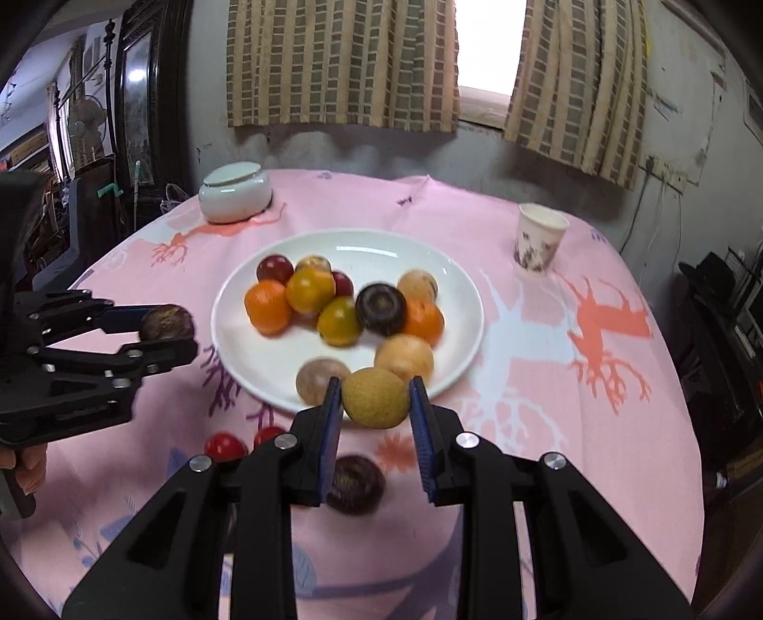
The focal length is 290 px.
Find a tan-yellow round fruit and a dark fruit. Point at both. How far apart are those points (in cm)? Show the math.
Tan-yellow round fruit: at (375, 397), depth ≈ 10.8 cm
Dark fruit: at (380, 304), depth ≈ 22.3 cm
Gap in the image plane ≈ 3.8 cm
Depth gap = 22.3 − 10.8 = 11.5 cm
Distance = √(gap in the image plane² + depth gap²) = √(3.8² + 11.5²) = 12.1 cm
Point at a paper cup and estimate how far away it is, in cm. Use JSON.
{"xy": [541, 229], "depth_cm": 30.2}
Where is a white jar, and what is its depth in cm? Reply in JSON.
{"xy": [234, 192], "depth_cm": 40.8}
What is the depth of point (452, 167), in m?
0.90
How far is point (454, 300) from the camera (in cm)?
28.8
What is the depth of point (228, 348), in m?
0.22
